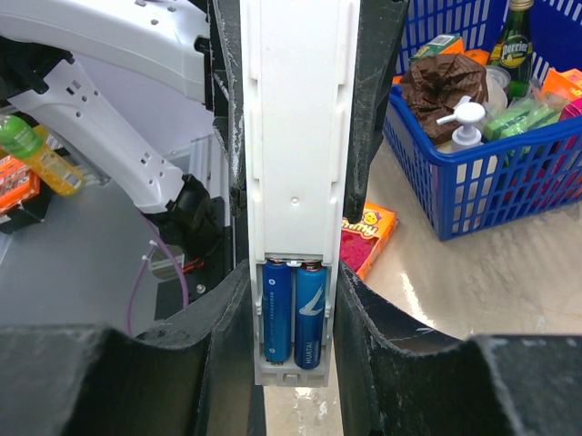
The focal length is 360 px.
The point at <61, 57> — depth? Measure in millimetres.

342 millimetres

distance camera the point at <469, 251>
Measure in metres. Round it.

0.49 metres

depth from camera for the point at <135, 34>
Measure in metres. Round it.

0.26 metres

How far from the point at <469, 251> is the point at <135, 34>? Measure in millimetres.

456 millimetres

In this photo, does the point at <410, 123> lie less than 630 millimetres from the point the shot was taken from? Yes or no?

Yes

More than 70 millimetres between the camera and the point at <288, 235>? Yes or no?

Yes

